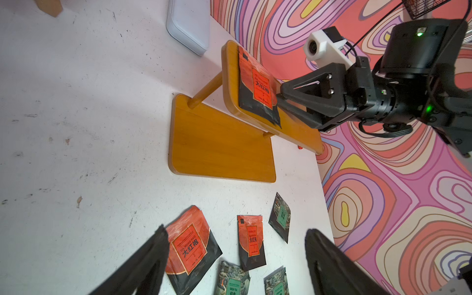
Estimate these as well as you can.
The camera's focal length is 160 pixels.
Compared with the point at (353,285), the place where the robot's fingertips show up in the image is higher.
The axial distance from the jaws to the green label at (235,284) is 3.3 inches.
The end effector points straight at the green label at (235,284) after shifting 0.1 inches left and 9.0 inches down.
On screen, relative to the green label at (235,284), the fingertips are higher.
